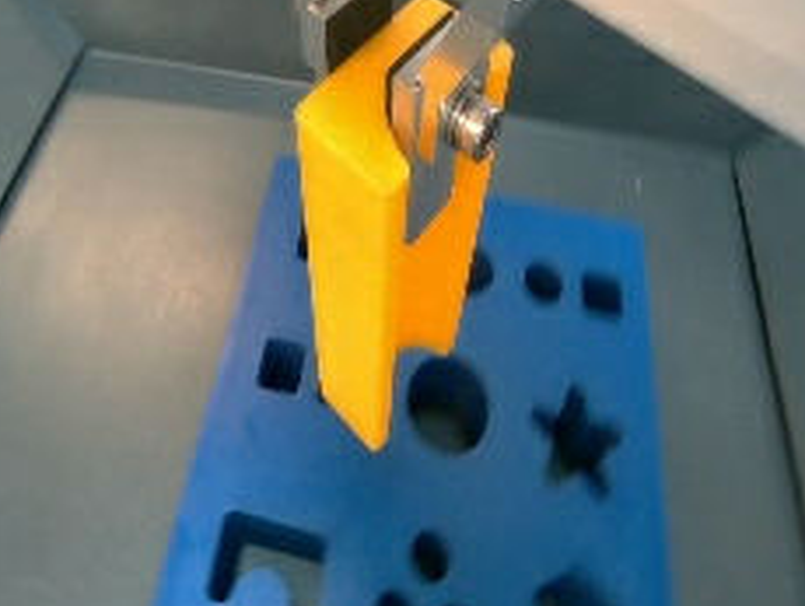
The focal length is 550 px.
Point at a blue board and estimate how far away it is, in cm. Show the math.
Position in the image: (498, 565)
Edges: (203, 426), (664, 512)
Span in the image = √((664 - 203)² + (512 - 426)²) = 469 px
True span ≈ 22.7 cm
Depth = focal length × true span / span in the image = 550 × 22.7 / 469 = 26.6 cm
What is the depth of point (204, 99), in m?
0.45
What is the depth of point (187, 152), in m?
0.42
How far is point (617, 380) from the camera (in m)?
0.29
